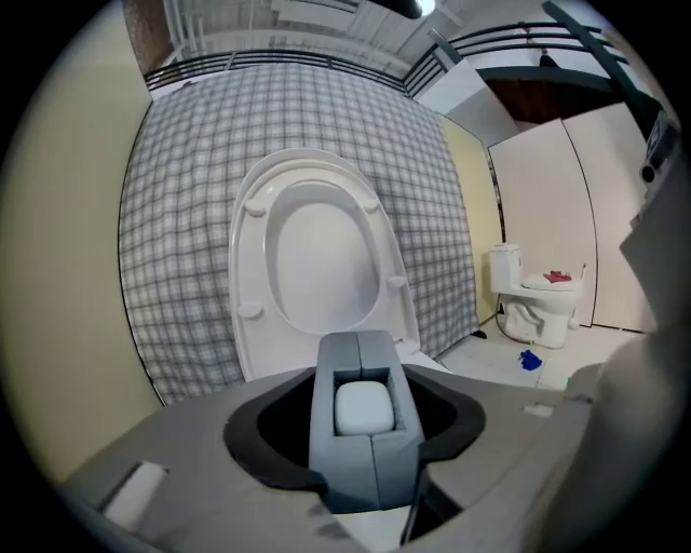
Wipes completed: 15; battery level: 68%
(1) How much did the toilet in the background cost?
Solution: Can't tell from the photo.
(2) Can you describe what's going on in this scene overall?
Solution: A grey gripper is in front of a raised white toilet seat and lid, with a checked fabric hanging behind it. Off to the right, a white toilet stands on a pale floor with a red item on top and a blue item on the floor nearby. Pale panels surround the area, and an open ceiling shows above.
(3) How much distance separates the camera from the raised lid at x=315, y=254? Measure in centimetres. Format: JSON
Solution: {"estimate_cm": 35.7}
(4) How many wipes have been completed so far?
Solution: 15 wipes have been completed so far.
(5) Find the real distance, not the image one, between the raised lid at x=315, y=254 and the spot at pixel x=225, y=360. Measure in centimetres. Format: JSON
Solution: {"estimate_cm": 52.6}
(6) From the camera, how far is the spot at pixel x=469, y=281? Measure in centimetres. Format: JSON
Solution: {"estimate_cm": 94.8}
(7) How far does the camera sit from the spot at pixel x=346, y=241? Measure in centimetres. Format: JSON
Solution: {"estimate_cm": 38.0}
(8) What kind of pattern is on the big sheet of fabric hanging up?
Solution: It has a grey and white checked pattern.
